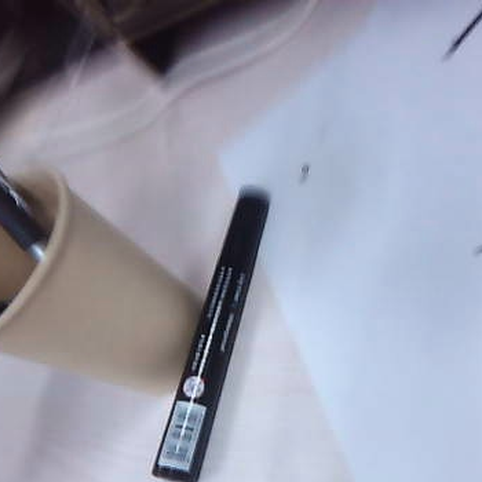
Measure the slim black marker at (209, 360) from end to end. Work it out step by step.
Actual size ≈ 13.7 cm
Edges: (173, 479), (262, 191)
Size in pixels = √((262 − 173)² + (479 − 191)²) = 301 px
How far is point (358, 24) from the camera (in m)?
0.322
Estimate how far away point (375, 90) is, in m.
0.294
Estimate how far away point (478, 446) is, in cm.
19.5
